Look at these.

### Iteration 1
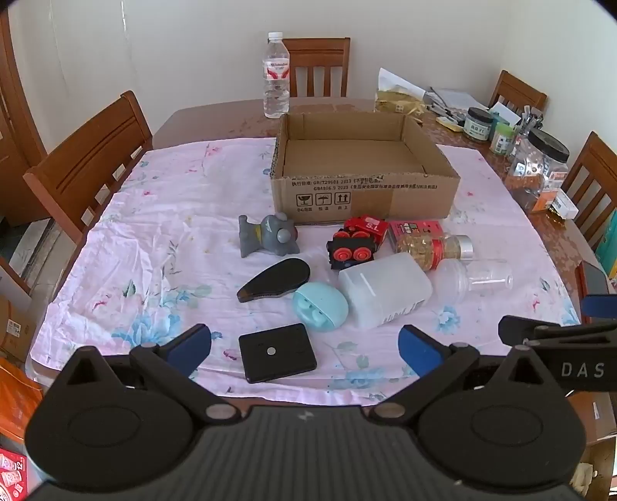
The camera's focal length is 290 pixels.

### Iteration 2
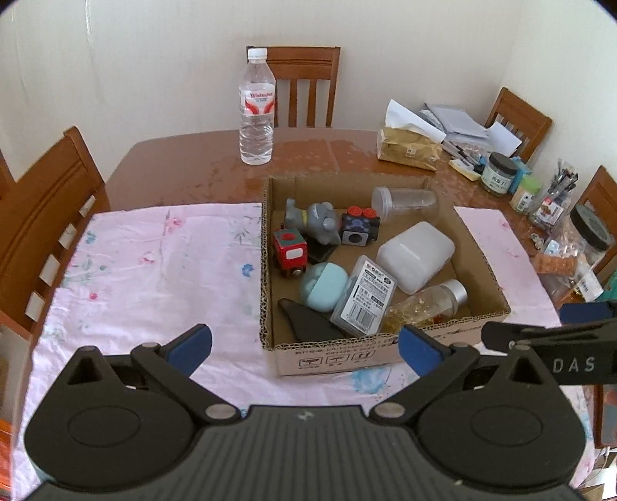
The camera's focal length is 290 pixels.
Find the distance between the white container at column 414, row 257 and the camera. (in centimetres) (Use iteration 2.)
30.2cm
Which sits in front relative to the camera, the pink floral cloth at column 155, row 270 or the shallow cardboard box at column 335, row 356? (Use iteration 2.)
the shallow cardboard box
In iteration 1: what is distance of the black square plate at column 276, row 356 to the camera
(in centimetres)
25.8cm
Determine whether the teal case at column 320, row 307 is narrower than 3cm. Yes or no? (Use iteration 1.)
no
